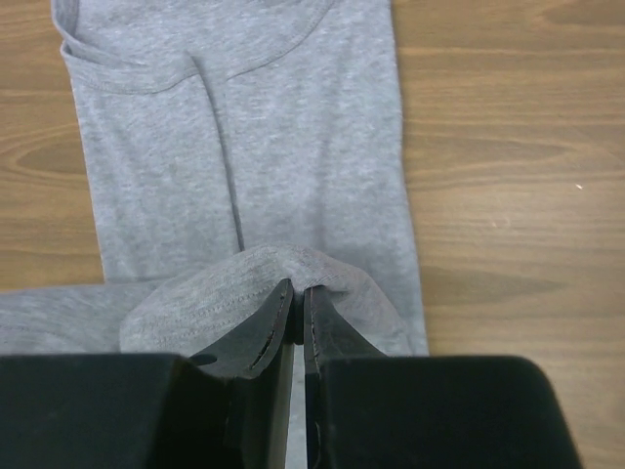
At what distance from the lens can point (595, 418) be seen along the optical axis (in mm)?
207

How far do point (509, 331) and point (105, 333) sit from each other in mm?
258

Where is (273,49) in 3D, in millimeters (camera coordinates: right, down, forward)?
(-25, -117, 239)

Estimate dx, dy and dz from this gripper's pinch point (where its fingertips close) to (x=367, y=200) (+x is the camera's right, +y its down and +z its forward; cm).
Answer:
(3.7, -4.1, 7.9)

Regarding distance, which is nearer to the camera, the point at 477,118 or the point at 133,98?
the point at 477,118

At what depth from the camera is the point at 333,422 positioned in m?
0.03

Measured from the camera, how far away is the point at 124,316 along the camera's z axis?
10.20 inches

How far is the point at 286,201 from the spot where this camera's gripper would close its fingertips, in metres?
0.10

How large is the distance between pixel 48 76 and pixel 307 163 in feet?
0.67

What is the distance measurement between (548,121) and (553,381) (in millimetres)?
143

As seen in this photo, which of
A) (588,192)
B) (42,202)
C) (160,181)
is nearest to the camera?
(588,192)

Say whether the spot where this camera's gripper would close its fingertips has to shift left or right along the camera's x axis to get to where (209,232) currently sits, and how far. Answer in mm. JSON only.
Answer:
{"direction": "left", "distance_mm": 63}

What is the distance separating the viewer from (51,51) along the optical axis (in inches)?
10.82

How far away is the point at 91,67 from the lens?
10.43 inches

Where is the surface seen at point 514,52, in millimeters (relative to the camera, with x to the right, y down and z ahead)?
(111, -103, 213)

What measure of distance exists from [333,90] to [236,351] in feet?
0.63

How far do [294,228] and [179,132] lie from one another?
3.95 inches

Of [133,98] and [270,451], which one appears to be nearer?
[270,451]

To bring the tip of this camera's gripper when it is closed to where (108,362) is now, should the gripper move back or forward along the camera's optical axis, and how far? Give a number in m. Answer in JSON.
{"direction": "back", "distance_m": 0.115}

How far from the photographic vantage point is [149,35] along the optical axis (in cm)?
25.6

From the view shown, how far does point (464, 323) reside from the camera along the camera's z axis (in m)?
0.22

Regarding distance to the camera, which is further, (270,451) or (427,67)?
(427,67)

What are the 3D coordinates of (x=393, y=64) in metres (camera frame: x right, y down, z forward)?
(0.046, -0.100, 0.223)

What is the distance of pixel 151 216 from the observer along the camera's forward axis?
0.850ft

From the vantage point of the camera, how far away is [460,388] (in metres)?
0.03

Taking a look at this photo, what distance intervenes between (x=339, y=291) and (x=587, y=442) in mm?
171

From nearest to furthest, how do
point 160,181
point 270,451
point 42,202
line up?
point 270,451
point 160,181
point 42,202
